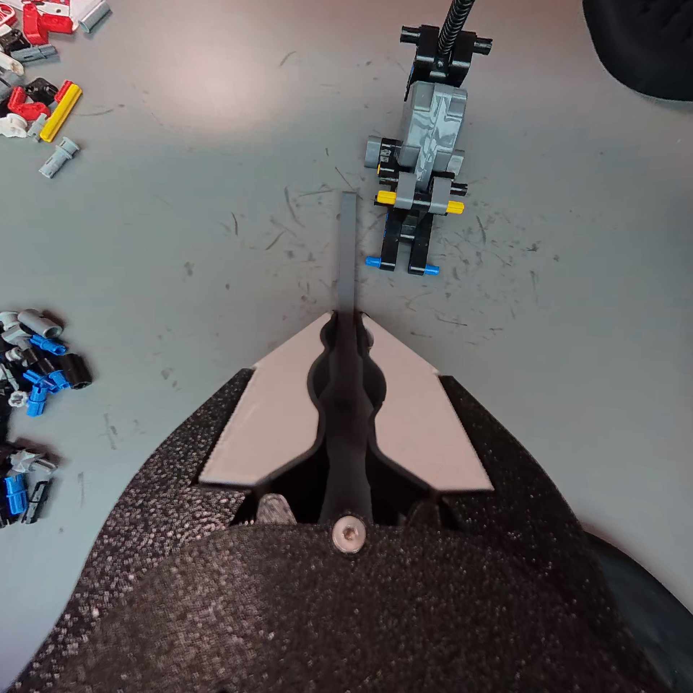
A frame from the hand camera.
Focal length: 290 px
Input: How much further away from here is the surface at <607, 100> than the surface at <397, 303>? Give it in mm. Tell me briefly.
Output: Close to 39 millimetres.
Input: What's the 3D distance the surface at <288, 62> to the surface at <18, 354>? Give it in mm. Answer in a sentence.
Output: My estimate is 228 millimetres.
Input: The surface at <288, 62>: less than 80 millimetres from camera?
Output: Nope.
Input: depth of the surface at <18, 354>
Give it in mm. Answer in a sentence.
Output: The depth is 135 millimetres.
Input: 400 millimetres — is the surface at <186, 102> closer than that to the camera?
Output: Yep.
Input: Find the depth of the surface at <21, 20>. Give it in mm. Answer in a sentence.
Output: The depth is 183 millimetres.
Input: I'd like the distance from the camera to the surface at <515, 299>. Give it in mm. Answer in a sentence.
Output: I'd estimate 163 millimetres.
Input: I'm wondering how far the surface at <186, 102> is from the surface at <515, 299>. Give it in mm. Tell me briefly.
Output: 230 millimetres
